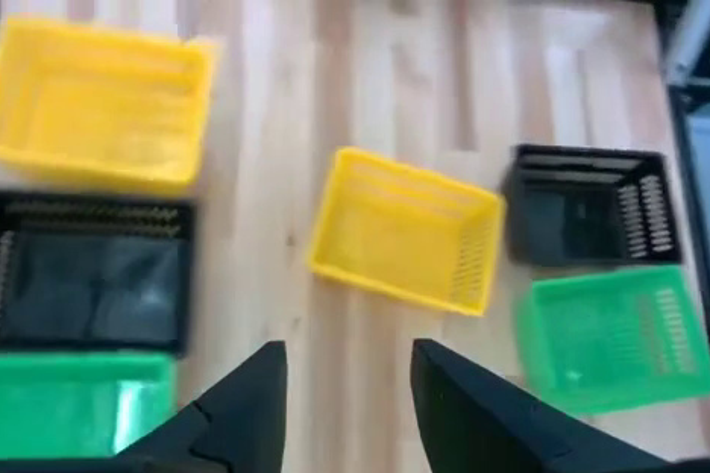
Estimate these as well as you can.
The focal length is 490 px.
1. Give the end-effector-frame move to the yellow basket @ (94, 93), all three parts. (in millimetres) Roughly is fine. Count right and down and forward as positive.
(-182, -61, 330)
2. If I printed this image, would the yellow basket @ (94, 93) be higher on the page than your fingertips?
yes
